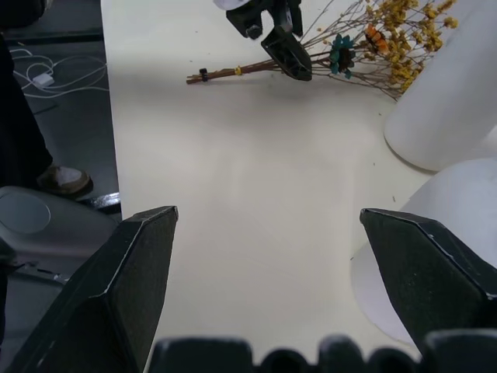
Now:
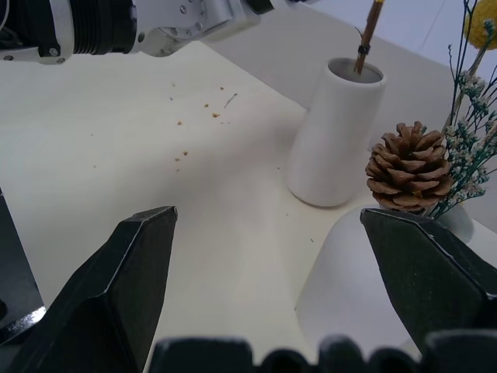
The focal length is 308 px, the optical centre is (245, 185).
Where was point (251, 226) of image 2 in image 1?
[330, 163]
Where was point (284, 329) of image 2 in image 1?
[334, 273]
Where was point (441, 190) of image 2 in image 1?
out of view
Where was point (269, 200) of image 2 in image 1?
[359, 144]
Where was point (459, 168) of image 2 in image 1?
out of view
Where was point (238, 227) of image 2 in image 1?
[317, 160]
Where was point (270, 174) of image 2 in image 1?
[368, 118]
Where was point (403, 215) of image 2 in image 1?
on the gripper
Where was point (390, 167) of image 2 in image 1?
out of view
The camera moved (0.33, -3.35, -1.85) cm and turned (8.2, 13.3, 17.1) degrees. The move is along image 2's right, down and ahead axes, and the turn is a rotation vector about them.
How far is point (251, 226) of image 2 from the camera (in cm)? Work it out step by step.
Match in image 1: (330, 163)
Lens distortion: small
With the camera's turn undone = (330, 163) rotated by (-8.2, -13.3, -17.1) degrees = (254, 194)
Disparity in y = 194 - 226 = -32 px
Pixels from centre = 194 - 185 = 9 px
Depth = (focal length * move down - pixels from centre * move ahead) / disparity = (308 * (-3.35) - 9 * (-1.85)) / (-32) = (-1031.8 - (-16.65)) / (-32) = -1015.15 / (-32) = 31.7 cm
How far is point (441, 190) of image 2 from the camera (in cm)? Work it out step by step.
Match in image 1: out of view, so can't triangulate
Estimated depth ≈ 14.4 cm
